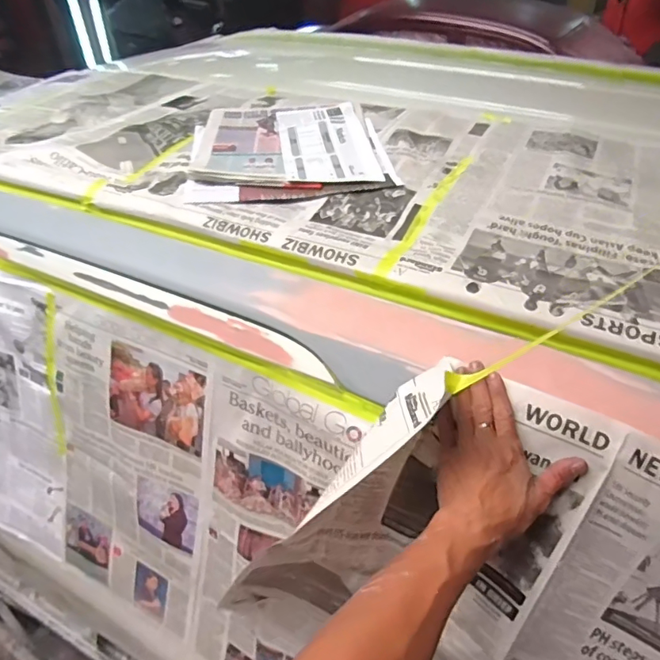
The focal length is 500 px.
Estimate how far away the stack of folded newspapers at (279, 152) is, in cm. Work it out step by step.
Edge pixels: (183, 193), (401, 181)
Physical size: about 37.1 cm
Size in pixels = sqrt((401 - 183)^2 + (193 - 181)^2) = 218 px
Depth = focal length * physical size / size in pixels = 500 * 37.1 / 218 = 85.1 cm
